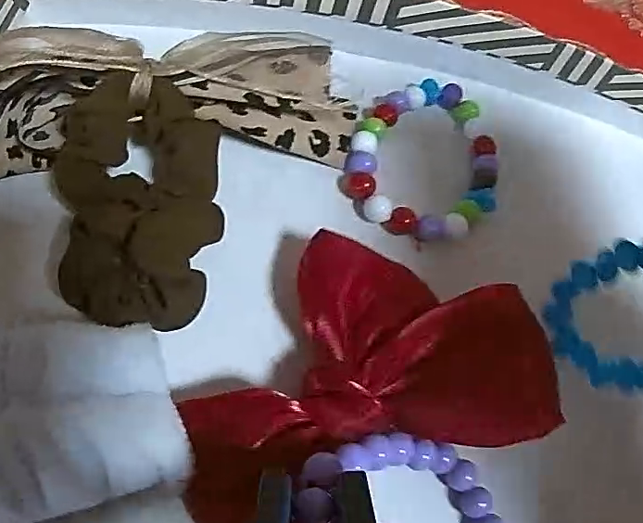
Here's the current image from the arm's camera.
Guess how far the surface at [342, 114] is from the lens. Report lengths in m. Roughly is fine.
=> 0.20
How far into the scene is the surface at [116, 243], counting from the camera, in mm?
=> 148
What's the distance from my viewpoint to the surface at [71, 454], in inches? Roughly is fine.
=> 4
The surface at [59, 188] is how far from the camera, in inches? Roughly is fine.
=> 6
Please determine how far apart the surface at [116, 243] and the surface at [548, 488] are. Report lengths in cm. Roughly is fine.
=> 15
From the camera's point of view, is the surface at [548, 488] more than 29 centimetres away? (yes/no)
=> no
